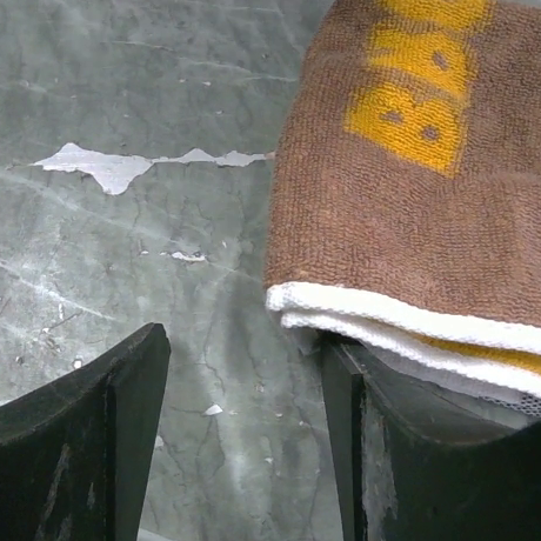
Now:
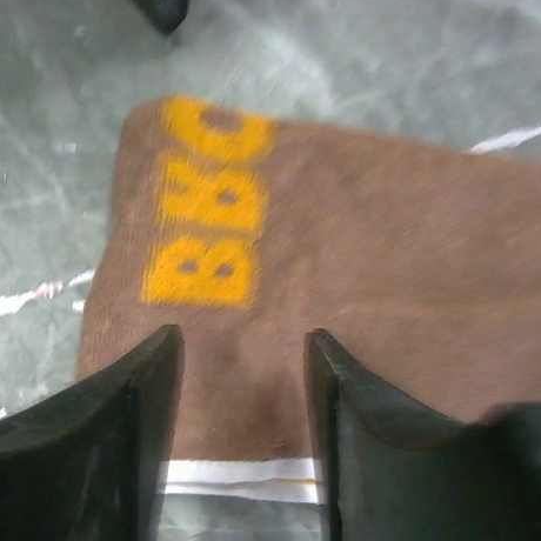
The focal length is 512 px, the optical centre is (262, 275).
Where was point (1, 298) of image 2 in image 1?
[233, 152]
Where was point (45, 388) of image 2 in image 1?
[250, 245]
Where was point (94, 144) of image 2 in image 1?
hidden
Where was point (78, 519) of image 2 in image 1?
on the gripper
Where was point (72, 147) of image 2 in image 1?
hidden
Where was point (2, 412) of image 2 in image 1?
[201, 254]
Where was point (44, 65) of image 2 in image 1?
out of view
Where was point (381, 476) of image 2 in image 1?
on the gripper
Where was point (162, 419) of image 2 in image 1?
on the gripper
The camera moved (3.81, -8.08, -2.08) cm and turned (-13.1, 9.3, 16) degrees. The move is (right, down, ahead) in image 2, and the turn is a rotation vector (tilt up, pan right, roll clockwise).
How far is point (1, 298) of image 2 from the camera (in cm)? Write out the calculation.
Match in image 1: (233, 152)
Lens distortion: small
Without the rotation = (233, 152) rotated by (13.1, -9.3, -16) degrees = (88, 41)
Parallax in y = 41 - 298 = -257 px
Pixels from centre = 41 - 275 = -234 px
Depth = (focal length * move down - pixels from centre * move ahead) / parallax = (512 * (-8.08) - (-234) * (-2.08)) / (-257) = (-4136.96 - 486.72) / (-257) = -4623.68 / (-257) = 18.0 cm
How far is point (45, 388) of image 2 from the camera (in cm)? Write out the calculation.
Match in image 1: (250, 245)
Lens distortion: small
Without the rotation = (250, 245) rotated by (13.1, -9.3, -16) degrees = (139, 140)
Parallax in y = 140 - 388 = -248 px
Pixels from centre = 140 - 275 = -135 px
Depth = (focal length * move down - pixels from centre * move ahead) / parallax = (512 * (-8.08) - (-135) * (-2.08)) / (-248) = (-4136.96 - 280.8) / (-248) = -4417.76 / (-248) = 17.8 cm
